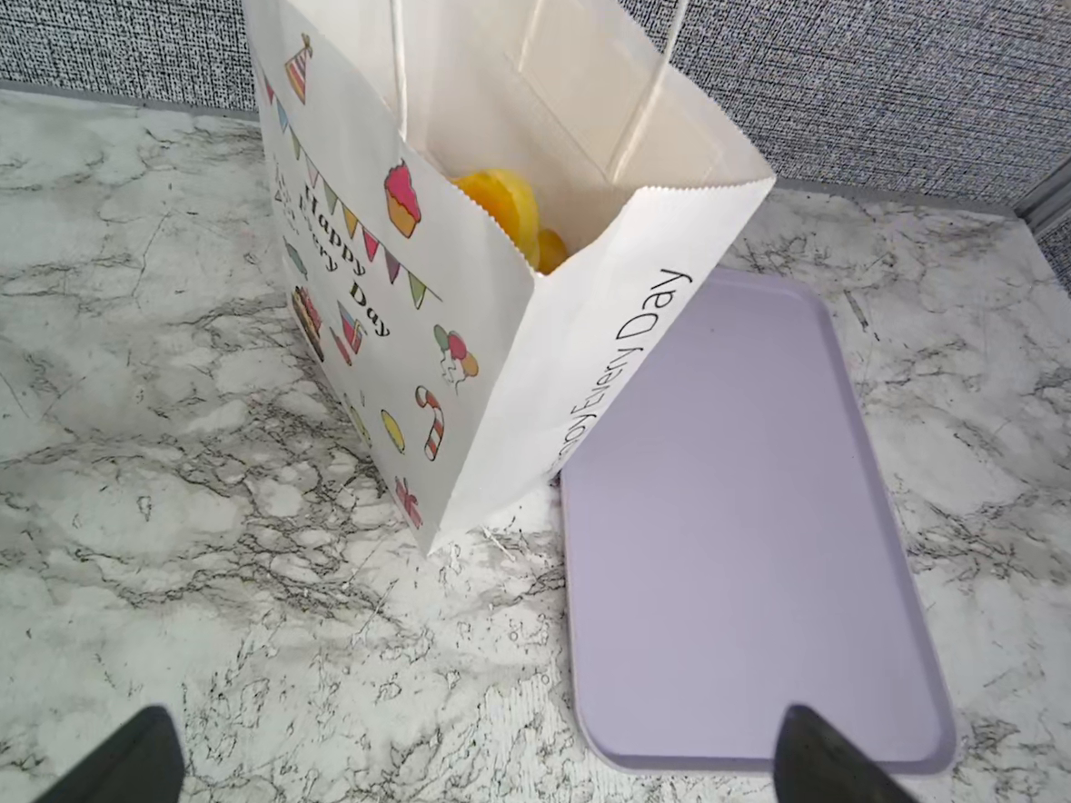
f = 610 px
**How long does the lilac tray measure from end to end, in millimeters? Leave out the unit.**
381

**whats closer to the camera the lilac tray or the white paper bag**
white paper bag

